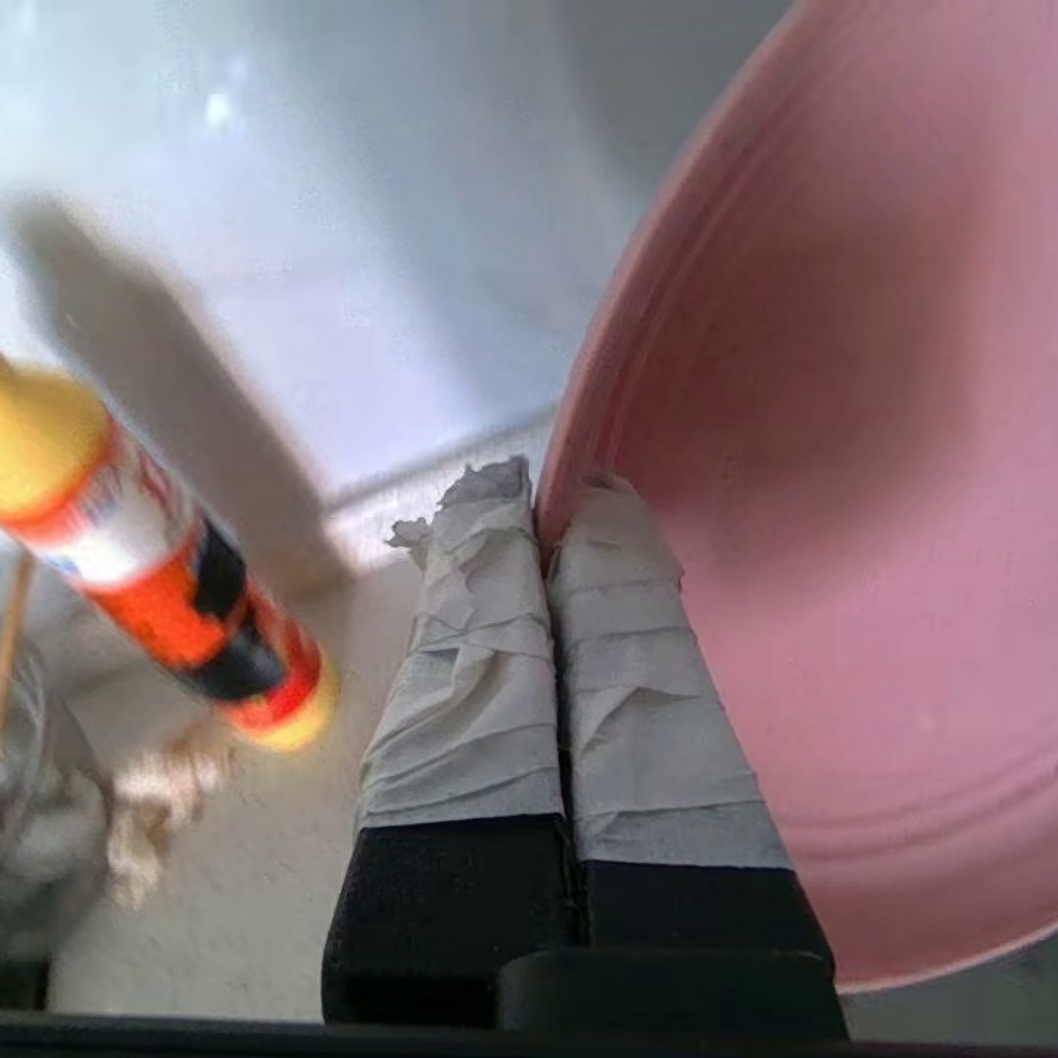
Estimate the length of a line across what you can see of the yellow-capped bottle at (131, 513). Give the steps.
Physical size ≈ 5.1 cm
Opposite edges: (72, 584), (165, 474)
Apparent size = √((165 - 72)² + (584 - 474)²) = 144 px
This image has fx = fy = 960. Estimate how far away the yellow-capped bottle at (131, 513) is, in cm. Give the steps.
Distance from the camera = focal length · physical size / apparent size = 960 · 5.1 / 144 = 34.0 cm
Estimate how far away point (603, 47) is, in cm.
36.2
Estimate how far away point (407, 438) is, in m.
0.48
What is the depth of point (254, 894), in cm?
42.9
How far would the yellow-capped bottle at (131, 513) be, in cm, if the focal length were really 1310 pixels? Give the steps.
Distance from the camera = focal length · physical size / apparent size = 1310 · 5.1 / 144 = 46.4 cm
